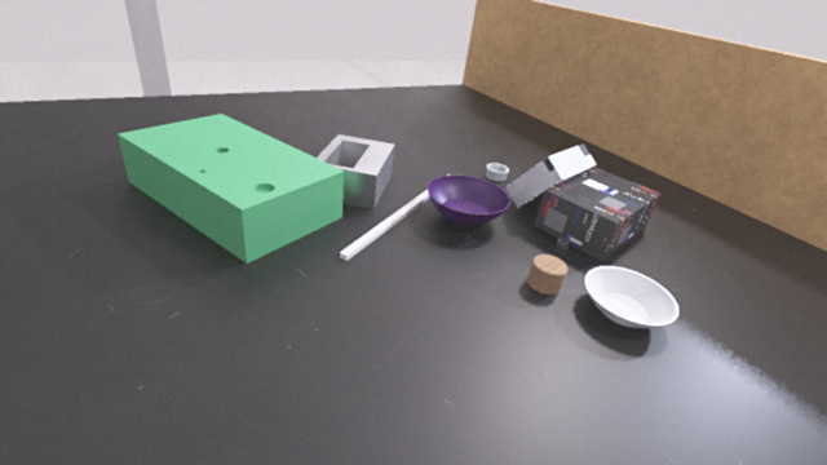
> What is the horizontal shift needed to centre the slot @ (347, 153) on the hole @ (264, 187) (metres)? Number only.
0.150
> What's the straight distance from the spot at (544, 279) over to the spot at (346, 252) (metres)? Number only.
0.193
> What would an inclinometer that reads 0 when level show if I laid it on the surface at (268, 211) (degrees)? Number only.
90
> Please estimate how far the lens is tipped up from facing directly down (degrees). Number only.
58
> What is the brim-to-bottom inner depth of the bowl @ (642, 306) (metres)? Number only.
0.019
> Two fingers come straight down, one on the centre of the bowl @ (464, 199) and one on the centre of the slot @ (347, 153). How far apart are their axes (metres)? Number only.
0.157
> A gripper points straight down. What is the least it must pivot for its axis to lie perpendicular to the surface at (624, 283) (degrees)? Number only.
46
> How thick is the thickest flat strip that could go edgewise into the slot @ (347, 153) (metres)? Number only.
0.037
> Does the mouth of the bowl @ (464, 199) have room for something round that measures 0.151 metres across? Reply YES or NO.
NO
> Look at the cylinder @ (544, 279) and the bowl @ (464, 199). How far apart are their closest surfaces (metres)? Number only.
0.072
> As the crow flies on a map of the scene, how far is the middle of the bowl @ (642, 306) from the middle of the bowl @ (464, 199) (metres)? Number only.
0.203
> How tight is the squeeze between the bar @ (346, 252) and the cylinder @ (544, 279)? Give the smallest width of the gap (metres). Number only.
0.158
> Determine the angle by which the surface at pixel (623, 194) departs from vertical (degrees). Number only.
90
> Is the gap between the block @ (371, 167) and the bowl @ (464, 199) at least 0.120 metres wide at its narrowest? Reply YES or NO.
NO
